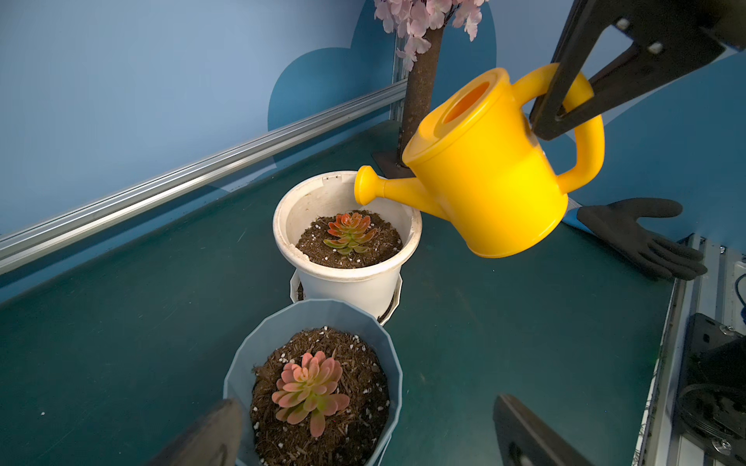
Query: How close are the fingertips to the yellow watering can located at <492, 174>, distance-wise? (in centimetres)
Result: 17.2
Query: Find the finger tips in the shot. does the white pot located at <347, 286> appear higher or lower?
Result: higher
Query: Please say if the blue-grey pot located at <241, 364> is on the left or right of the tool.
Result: left
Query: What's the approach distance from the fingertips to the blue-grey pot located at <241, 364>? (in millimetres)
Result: 91
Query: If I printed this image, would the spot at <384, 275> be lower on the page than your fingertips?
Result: no
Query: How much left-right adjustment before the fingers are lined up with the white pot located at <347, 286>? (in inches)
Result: 0.8 left
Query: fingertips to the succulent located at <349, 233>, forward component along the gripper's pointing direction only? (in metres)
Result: 0.228
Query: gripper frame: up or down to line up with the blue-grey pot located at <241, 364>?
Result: down
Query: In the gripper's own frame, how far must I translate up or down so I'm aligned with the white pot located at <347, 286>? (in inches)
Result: 2.4 down
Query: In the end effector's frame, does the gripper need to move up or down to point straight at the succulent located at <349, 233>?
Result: down
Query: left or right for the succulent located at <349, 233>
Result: left
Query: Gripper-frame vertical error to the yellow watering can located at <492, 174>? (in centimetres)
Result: 4.7 up
